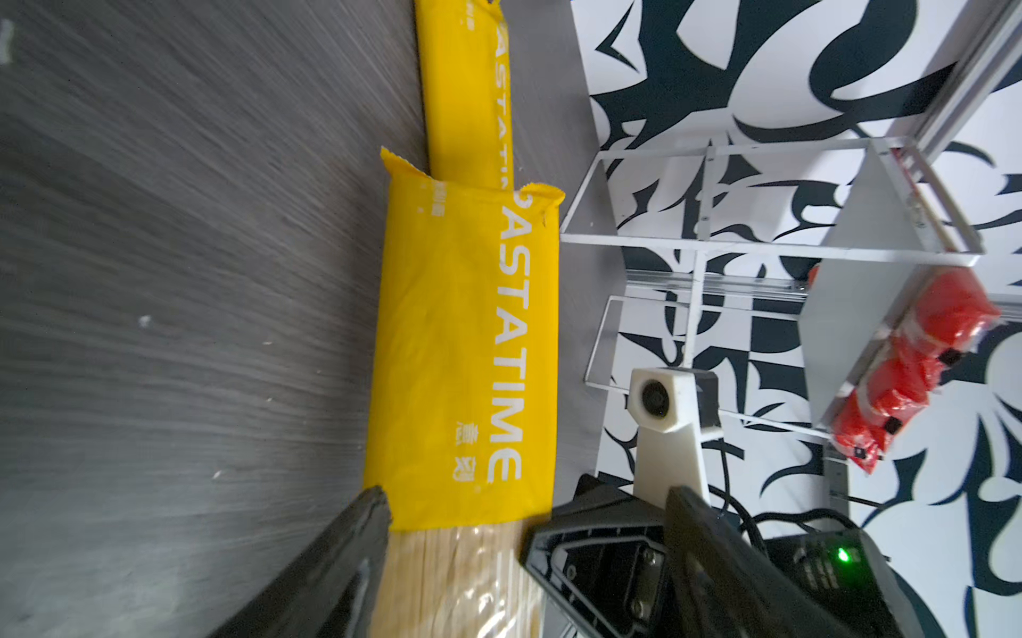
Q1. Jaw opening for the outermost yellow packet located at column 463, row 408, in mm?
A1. The outermost yellow packet located at column 463, row 408 is roughly 75 millimetres across.

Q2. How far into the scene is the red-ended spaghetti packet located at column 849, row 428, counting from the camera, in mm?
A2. The red-ended spaghetti packet located at column 849, row 428 appears at a camera distance of 413 millimetres.

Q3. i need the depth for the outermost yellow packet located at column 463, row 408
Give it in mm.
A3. From where the picture was taken, the outermost yellow packet located at column 463, row 408 is about 141 millimetres away.

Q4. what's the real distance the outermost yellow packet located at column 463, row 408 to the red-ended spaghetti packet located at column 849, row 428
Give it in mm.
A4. Straight-line distance, the outermost yellow packet located at column 463, row 408 to the red-ended spaghetti packet located at column 849, row 428: 493 millimetres.

